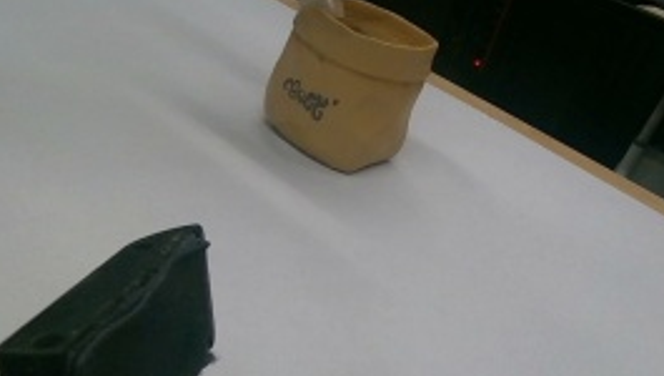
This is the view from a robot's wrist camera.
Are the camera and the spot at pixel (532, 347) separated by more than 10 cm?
yes
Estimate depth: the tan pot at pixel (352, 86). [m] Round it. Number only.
0.28
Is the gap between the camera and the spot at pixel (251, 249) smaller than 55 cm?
yes
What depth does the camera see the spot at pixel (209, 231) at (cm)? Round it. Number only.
23
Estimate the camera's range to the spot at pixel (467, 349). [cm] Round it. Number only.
21
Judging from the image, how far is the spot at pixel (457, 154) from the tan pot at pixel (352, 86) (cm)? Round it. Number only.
12
